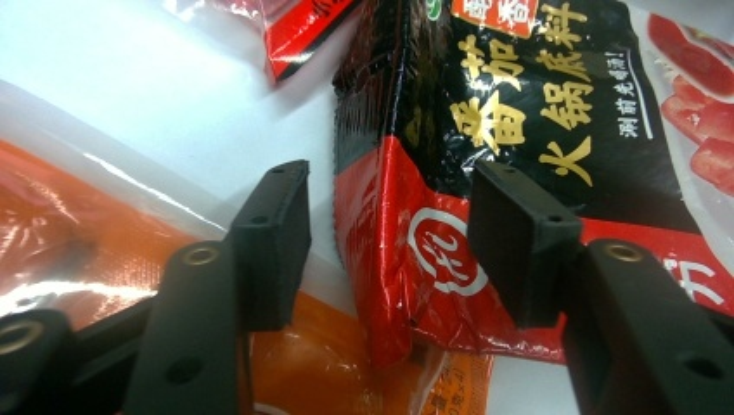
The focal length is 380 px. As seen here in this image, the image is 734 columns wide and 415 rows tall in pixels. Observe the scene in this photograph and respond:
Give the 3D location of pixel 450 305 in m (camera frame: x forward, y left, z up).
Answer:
(0.091, -0.021, -0.024)

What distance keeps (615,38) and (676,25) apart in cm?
3.1

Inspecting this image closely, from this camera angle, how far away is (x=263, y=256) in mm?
69

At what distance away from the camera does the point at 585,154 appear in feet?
0.392

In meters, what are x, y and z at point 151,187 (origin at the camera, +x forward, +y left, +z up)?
(0.106, 0.061, 0.006)

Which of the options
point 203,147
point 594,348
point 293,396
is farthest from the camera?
point 203,147

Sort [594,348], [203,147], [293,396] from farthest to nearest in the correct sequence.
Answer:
[203,147] > [293,396] > [594,348]

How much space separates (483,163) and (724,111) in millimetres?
98

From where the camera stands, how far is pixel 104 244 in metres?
0.087

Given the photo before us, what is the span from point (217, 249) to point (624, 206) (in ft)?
0.377

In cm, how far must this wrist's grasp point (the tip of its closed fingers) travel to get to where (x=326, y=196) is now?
2.0

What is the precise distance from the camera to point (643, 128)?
123 millimetres

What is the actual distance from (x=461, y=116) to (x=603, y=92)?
2.08 inches

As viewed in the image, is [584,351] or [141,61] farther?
[141,61]

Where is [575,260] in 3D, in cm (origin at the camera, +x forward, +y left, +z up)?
(7.0, -3.9, -1.0)

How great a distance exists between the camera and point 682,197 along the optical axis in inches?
4.50

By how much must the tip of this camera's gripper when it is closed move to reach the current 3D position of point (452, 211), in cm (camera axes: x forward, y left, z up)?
(0.2, -2.0, -0.6)

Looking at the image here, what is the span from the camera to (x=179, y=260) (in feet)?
0.213

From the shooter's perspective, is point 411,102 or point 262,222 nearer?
point 262,222

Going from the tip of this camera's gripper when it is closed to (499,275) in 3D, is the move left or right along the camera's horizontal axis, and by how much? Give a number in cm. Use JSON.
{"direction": "right", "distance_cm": 2.4}

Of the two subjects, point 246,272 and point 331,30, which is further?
point 331,30

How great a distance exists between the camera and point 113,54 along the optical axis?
116mm

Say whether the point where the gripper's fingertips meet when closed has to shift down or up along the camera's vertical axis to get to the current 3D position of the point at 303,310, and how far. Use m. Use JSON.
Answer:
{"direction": "down", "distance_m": 0.032}

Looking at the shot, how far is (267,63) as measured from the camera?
118 mm

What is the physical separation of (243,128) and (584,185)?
0.355 ft

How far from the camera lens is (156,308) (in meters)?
0.054

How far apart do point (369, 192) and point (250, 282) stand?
0.116 feet
